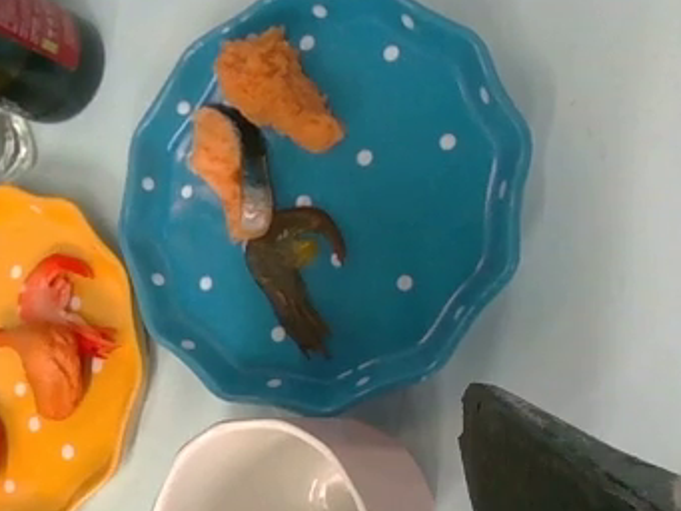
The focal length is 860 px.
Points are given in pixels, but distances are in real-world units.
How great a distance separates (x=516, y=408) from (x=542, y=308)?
0.805ft

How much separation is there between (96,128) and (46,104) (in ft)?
0.098

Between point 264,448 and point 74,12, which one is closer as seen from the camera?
point 264,448

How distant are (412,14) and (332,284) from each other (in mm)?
122

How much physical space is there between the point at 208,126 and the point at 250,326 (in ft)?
0.329

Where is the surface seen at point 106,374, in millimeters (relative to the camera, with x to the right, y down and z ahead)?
(-122, 62, 432)

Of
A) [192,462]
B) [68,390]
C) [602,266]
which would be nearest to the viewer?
[192,462]

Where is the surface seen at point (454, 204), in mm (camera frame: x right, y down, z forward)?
(47, -21, 381)

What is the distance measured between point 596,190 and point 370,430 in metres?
0.134

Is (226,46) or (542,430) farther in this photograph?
(226,46)

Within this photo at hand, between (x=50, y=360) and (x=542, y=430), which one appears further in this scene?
(x=50, y=360)

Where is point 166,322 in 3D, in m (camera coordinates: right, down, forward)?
(-0.086, 0.033, 0.413)

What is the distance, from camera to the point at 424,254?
15.07 inches

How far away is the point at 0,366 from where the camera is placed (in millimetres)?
461

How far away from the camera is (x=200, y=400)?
0.422 m

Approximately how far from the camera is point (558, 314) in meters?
0.368

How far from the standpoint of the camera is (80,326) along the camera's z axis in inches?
16.85

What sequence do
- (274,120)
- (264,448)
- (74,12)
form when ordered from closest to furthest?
(264,448), (274,120), (74,12)

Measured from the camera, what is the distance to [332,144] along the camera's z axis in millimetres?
389

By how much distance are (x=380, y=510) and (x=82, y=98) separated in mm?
296

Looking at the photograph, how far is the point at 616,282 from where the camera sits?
36.3 centimetres

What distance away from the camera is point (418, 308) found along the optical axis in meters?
0.380

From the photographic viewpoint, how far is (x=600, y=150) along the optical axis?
1.223ft
